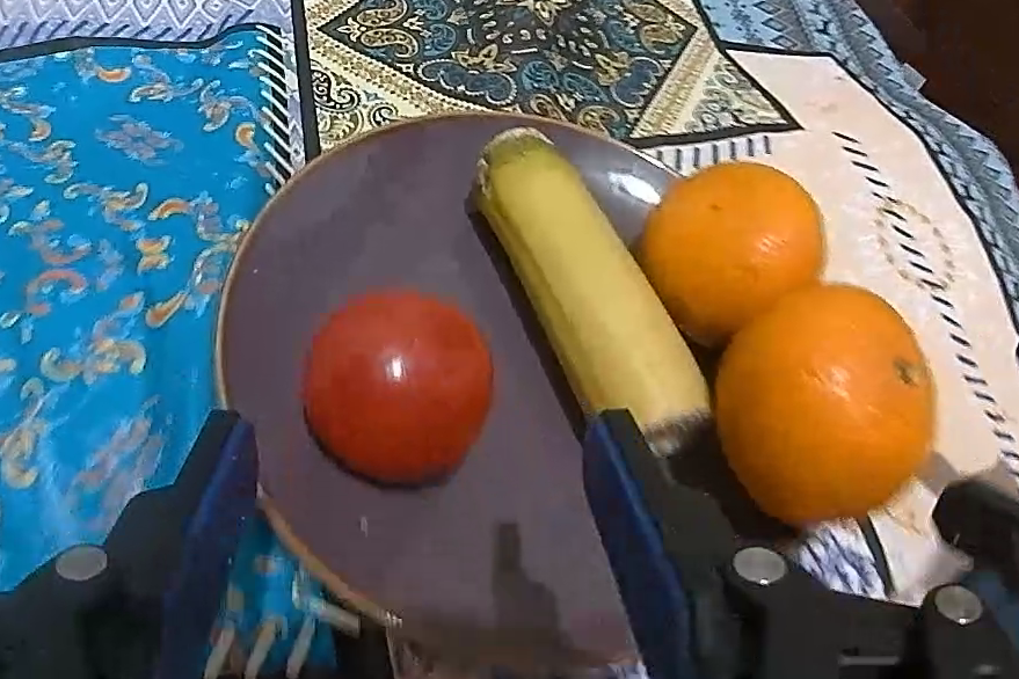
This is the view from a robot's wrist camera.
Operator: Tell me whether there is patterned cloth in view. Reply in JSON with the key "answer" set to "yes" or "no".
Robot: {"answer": "yes"}
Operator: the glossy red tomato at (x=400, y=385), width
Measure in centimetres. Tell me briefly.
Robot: The span of the glossy red tomato at (x=400, y=385) from edge to edge is 4.8 cm.
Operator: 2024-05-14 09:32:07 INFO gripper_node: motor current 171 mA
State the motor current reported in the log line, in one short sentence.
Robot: The motor current is 171 mA.
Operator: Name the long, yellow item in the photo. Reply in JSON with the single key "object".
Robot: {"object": "banana"}
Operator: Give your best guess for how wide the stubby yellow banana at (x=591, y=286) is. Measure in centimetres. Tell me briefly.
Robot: The breadth of the stubby yellow banana at (x=591, y=286) is about 3.4 cm.
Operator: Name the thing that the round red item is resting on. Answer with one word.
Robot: Plate
